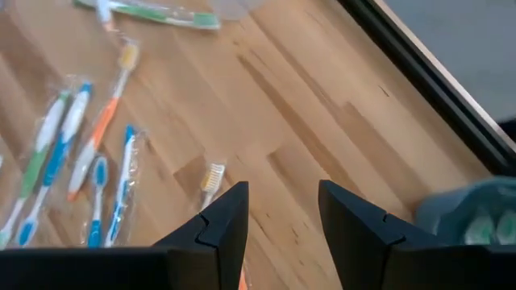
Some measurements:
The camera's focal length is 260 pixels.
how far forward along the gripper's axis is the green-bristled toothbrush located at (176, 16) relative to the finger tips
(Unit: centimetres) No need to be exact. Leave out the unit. 24
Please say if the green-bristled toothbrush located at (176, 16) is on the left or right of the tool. left
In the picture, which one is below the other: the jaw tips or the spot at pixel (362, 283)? the spot at pixel (362, 283)
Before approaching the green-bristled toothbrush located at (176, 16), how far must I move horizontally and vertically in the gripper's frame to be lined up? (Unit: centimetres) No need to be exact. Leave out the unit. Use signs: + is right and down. -11, -9
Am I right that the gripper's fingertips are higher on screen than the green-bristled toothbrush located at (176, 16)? no
